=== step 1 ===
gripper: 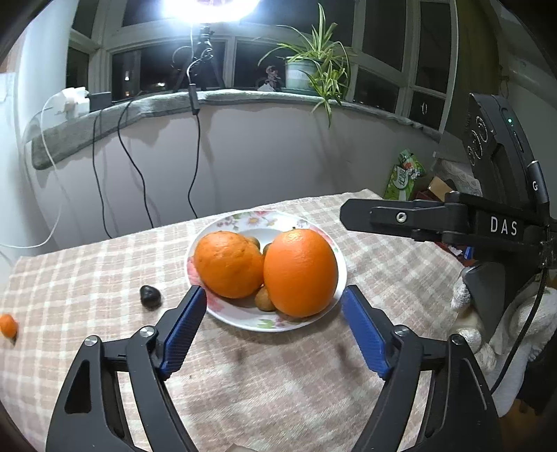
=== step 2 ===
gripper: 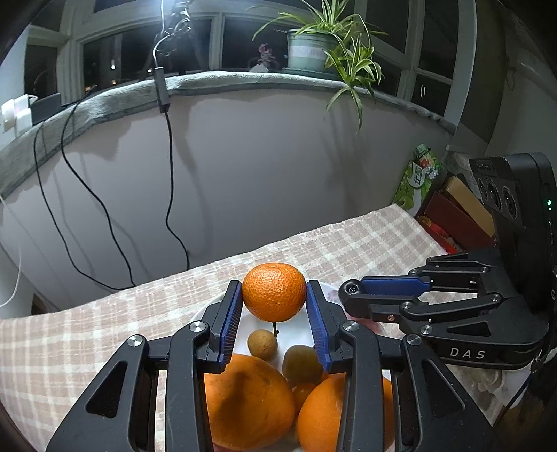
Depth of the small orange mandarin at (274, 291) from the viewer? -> 107 mm.
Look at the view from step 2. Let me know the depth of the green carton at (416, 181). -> 626 mm.
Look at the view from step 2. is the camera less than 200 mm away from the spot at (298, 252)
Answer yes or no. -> No.
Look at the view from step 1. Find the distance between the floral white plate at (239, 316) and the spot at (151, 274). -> 136 mm.
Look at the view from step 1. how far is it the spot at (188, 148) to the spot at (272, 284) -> 387 mm.
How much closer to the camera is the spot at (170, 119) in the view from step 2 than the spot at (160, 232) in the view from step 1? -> 40 mm.
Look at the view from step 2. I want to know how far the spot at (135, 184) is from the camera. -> 294 mm.
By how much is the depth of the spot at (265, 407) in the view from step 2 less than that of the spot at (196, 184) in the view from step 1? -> 395 mm.
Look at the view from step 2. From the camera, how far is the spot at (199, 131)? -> 295 mm.
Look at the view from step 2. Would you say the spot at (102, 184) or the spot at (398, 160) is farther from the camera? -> The spot at (398, 160).
